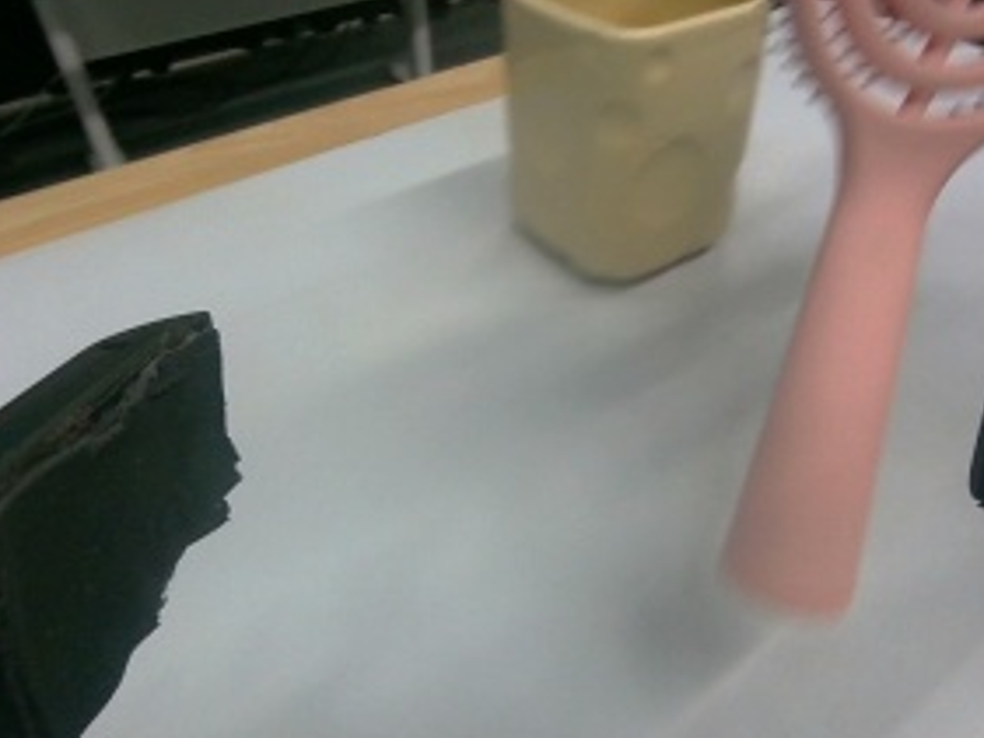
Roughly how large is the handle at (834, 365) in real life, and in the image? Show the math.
Real size ~ 9.2 cm
Edge pixels: (781, 605), (878, 171)
Size in pixels = sqrt((878 - 781)**2 + (605 - 171)**2) = 445 px
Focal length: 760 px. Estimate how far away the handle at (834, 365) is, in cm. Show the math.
Distance = focal length * real size / size in pixels = 760 * 9.2 / 445 = 15.7 cm
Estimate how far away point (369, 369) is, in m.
0.288
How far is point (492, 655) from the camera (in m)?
0.204
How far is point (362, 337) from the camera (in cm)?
30.2
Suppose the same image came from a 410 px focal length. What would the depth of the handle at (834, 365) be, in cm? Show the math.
Distance = focal length * real size / size in pixels = 410 * 9.2 / 445 = 8.5 cm
